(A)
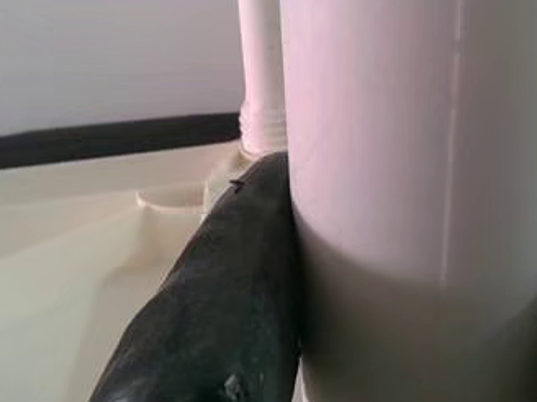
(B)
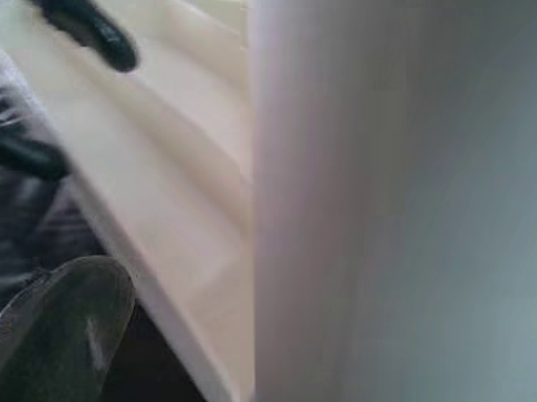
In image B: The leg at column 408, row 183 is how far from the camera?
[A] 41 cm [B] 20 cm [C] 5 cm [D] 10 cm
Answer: C
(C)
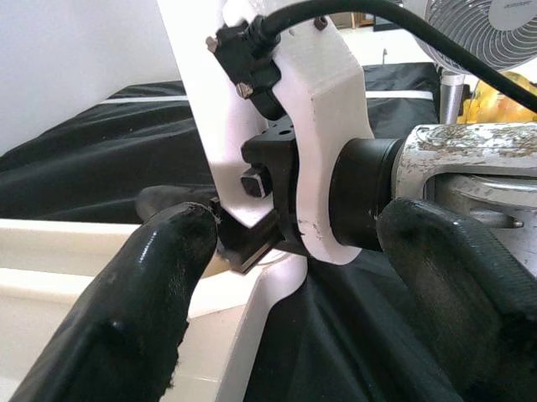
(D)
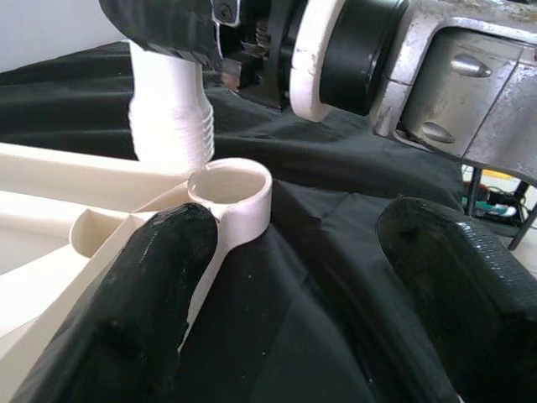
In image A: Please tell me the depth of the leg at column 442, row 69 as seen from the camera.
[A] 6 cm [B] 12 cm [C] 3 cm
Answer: A
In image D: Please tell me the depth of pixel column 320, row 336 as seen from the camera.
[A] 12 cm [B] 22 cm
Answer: B
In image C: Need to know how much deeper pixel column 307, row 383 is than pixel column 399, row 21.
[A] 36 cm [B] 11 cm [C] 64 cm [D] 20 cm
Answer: B
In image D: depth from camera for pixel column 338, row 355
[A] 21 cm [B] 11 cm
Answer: A
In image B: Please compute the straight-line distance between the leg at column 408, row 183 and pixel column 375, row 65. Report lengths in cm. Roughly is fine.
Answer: 1 cm
